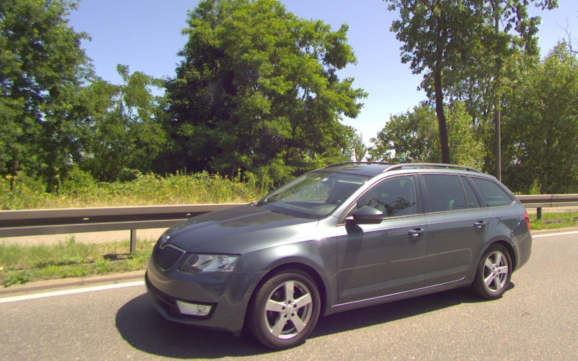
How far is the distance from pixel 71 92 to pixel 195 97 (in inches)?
238

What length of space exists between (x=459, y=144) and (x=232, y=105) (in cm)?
1166

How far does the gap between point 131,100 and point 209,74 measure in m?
4.18

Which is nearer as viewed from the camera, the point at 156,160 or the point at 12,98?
the point at 12,98

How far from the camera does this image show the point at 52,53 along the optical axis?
53.7 ft

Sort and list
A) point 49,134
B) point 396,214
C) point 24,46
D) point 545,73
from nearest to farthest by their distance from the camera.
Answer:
point 396,214 < point 24,46 < point 49,134 < point 545,73

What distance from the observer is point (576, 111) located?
66.3 ft

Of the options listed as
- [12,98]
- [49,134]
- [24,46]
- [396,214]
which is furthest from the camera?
[49,134]

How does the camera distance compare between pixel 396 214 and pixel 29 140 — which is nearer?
pixel 396 214

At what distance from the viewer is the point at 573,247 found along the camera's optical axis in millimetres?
7263

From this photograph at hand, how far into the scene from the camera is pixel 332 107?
2010 cm

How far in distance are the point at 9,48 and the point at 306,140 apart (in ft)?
42.2

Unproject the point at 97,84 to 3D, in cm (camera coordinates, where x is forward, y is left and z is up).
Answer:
(1829, 880, 426)

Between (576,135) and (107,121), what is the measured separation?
21750mm

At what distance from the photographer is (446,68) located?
9995mm

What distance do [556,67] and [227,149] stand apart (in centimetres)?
1673

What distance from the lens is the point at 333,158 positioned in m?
21.1

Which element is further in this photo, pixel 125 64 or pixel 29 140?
pixel 125 64

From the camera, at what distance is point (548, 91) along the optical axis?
19.5 metres

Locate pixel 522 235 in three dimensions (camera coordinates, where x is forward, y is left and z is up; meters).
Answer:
(5.10, -2.95, -0.67)

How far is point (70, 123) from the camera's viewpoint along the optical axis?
1703 centimetres

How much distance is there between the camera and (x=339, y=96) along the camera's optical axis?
20086 millimetres

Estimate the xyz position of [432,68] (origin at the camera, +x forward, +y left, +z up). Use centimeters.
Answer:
(1005, -364, 273)
